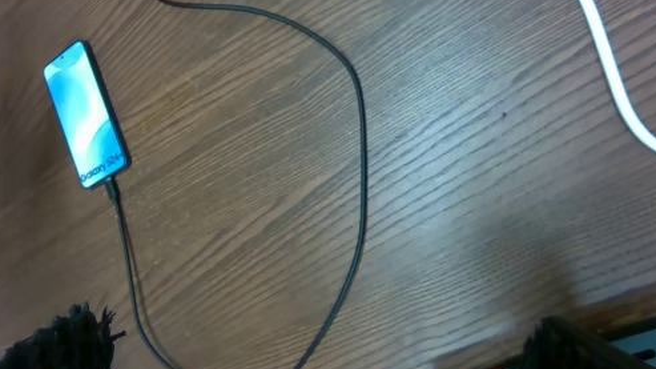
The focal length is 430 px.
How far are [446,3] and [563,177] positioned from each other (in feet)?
0.542

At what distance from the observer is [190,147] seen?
1.460ft

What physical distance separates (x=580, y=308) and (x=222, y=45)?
388 millimetres

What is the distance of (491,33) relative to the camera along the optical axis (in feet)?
1.105

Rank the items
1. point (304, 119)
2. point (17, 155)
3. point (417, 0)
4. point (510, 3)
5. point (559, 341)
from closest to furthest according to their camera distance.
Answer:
point (559, 341)
point (510, 3)
point (417, 0)
point (304, 119)
point (17, 155)

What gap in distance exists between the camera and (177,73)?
44.7 centimetres

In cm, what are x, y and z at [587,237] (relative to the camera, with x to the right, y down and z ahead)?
(19.4, 4.0, 32.1)

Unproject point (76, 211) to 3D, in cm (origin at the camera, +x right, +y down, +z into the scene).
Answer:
(-29.8, 3.2, 51.0)

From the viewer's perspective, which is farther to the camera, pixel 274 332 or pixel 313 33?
pixel 274 332

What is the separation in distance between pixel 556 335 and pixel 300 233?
0.325 meters

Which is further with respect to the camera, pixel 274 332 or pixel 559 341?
pixel 274 332

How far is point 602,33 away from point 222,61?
0.324 m

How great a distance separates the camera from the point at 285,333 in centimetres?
41.7

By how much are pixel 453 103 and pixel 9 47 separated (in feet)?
1.801

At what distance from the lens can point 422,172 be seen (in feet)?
1.188

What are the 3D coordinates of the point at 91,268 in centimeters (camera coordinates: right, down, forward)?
(-27.8, 9.8, 50.5)

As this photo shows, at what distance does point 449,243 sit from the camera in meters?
0.358

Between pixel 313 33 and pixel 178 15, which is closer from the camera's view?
pixel 313 33

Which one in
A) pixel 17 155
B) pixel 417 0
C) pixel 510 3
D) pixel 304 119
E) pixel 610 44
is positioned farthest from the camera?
pixel 17 155

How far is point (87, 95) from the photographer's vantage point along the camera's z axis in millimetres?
482

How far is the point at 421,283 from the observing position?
1.206 ft

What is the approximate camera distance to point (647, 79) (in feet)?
0.989

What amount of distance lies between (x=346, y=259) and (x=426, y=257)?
71mm
